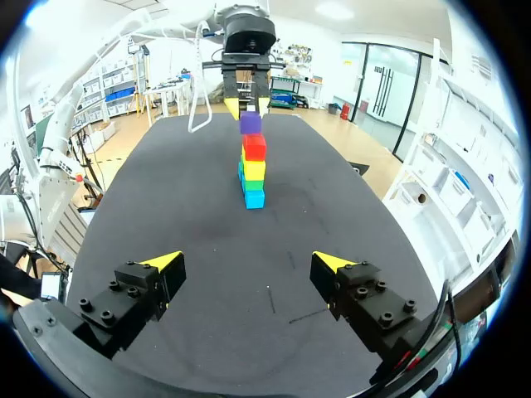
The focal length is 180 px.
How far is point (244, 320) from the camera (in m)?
0.173
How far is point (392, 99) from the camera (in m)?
2.463
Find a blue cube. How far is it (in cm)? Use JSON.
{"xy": [255, 198], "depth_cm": 30.4}
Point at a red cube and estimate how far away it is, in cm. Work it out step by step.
Location: (255, 145)
Edge pixels: (244, 148), (266, 147)
Size in pixels = sqrt((266 - 244)^2 + (148 - 147)^2) = 22 px
True size ≈ 3.4 cm
Depth = focal length * true size / size in pixels = 180 * 3.4 / 22 = 27.8 cm
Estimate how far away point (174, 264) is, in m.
0.088
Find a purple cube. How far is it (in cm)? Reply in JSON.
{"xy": [250, 119], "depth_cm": 24.3}
